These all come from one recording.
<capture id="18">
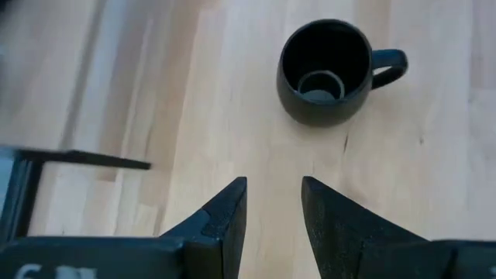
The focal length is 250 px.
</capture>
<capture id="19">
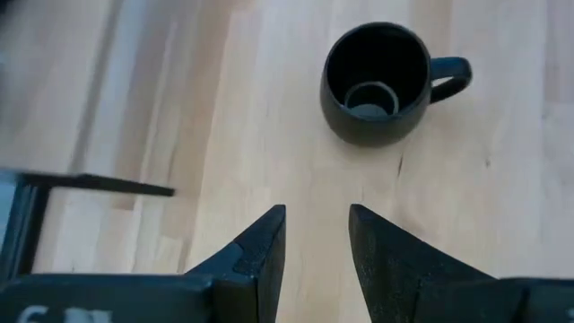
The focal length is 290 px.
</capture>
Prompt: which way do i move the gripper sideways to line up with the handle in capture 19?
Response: right

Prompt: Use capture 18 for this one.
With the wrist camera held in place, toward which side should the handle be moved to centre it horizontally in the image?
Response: left

